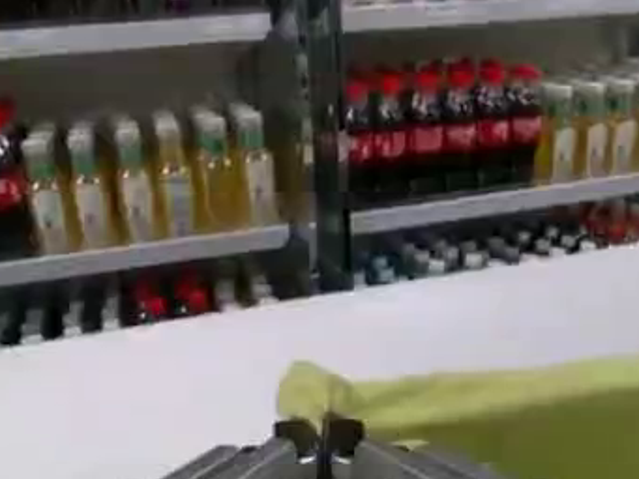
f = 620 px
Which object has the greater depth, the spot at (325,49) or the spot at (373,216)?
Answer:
the spot at (373,216)
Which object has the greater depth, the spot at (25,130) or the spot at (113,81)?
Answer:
the spot at (113,81)
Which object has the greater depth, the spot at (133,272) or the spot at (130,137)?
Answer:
the spot at (133,272)
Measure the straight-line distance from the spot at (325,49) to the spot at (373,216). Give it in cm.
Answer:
32.1 cm
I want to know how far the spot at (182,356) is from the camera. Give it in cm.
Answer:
50.9 cm
